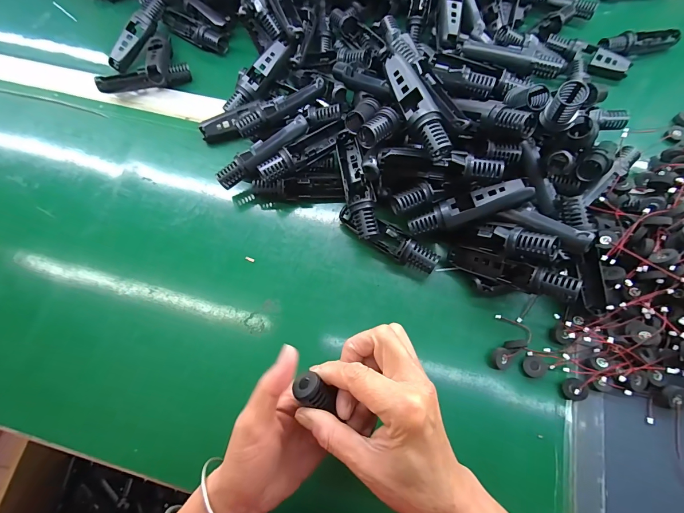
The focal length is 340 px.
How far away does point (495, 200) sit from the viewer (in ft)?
1.078

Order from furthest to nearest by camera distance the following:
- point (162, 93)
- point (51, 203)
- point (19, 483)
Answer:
point (19, 483) → point (162, 93) → point (51, 203)

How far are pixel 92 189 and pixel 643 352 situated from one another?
644 mm

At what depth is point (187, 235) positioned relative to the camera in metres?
0.402

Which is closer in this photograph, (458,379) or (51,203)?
(458,379)

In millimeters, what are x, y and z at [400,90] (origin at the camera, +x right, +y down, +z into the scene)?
(58, -165, 333)

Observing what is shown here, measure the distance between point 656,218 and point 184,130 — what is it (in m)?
0.558

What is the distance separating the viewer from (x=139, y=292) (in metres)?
0.381

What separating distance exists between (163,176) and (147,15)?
27.2cm

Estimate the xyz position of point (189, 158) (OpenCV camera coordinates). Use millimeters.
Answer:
(-200, -128, 440)

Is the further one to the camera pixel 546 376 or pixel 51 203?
pixel 51 203

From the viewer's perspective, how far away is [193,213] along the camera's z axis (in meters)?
0.415

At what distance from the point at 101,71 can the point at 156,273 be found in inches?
14.67

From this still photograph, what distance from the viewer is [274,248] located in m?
0.396

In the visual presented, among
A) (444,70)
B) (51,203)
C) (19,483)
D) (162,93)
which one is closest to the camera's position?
(444,70)

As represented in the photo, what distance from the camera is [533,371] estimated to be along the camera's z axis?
334 mm

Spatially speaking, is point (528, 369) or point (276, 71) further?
point (276, 71)

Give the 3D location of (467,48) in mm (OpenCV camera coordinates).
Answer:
(166, -276, 445)

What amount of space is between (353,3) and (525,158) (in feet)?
1.224

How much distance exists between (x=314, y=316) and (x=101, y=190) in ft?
1.037

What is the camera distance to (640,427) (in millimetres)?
320

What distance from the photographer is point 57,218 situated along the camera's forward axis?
414 mm

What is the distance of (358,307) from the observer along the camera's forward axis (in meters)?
0.365
